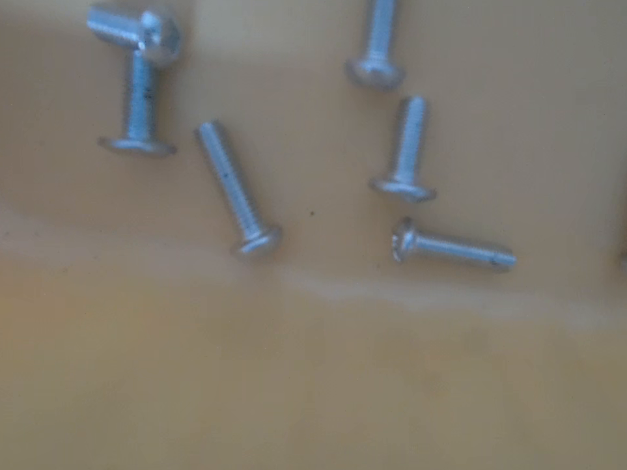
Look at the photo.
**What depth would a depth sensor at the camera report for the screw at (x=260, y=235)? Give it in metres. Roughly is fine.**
0.09 m.

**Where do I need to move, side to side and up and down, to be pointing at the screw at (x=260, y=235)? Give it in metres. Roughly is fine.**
Left: 0.02 m, up: 0.04 m.

